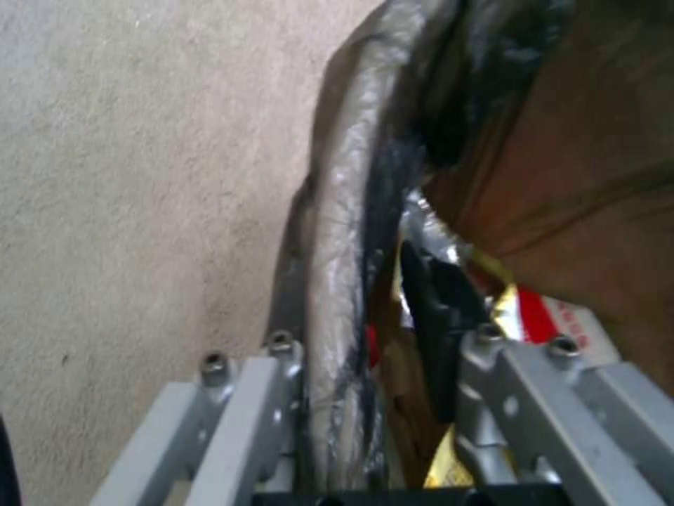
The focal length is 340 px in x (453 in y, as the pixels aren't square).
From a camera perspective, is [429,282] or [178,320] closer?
[429,282]

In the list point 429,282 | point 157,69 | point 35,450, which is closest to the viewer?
point 429,282

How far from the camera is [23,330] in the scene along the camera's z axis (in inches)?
11.66

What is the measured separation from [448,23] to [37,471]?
1.265ft

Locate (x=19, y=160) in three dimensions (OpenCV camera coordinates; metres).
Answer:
(-0.289, -0.066, 0.310)

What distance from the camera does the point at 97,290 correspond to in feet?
1.035

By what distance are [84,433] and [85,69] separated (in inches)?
10.33

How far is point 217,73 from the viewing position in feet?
1.215

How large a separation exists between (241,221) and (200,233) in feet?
0.138

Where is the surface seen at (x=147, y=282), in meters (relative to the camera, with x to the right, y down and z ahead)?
(-0.182, 0.018, 0.329)

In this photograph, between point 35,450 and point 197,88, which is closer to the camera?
point 35,450

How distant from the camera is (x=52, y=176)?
1.033 feet

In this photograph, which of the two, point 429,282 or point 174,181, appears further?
point 174,181

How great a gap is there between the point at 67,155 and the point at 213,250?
14.7 cm

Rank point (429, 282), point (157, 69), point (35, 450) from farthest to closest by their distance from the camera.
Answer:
point (157, 69)
point (35, 450)
point (429, 282)

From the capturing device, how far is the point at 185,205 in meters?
0.346

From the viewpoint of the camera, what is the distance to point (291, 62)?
39.3cm

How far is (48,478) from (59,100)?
0.257 m

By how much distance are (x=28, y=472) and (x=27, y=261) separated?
133 millimetres

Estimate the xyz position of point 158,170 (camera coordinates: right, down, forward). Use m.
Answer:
(-0.177, -0.064, 0.339)

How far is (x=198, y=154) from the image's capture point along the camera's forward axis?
1.150 feet

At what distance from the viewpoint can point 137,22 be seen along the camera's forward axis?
1.204 feet

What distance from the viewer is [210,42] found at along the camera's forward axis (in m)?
0.377
